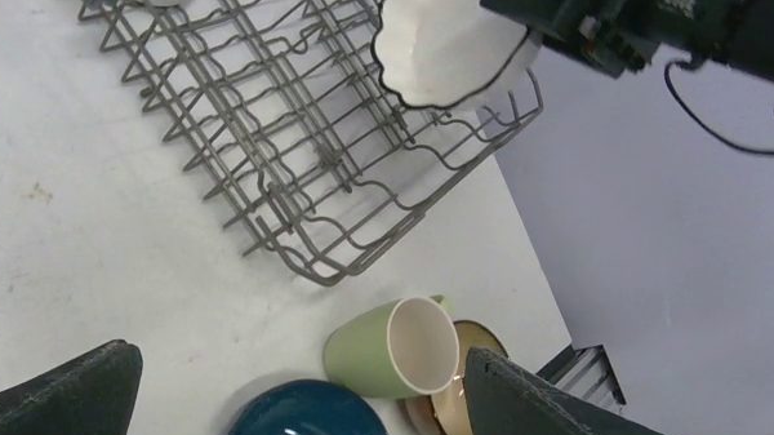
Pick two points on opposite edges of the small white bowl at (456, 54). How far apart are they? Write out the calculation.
True size ~ 12.7 cm
Edge pixels: (372, 44), (539, 44)
Size in pixels = 539 - 372 = 167 px
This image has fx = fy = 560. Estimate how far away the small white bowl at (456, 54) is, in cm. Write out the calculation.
Distance from the camera = focal length * true size / size in pixels = 560 * 12.7 / 167 = 42.6 cm
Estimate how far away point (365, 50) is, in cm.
65.1
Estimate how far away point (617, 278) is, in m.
0.753
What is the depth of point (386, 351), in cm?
43.0
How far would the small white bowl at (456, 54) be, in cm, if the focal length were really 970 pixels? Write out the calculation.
Distance from the camera = focal length * true size / size in pixels = 970 * 12.7 / 167 = 73.8 cm
